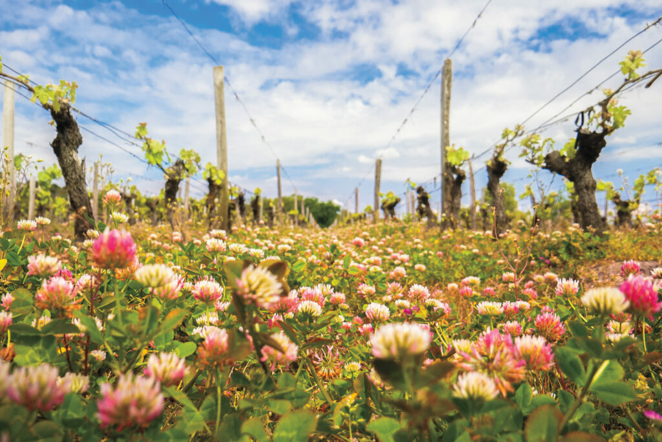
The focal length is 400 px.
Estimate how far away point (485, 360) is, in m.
0.164
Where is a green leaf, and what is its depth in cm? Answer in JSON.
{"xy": [613, 393], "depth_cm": 16.4}
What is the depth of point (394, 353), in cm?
14.5
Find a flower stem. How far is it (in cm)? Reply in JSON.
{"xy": [580, 397], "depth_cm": 15.5}
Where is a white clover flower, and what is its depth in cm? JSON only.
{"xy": [399, 340], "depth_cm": 14.5}
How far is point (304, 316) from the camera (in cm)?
22.5
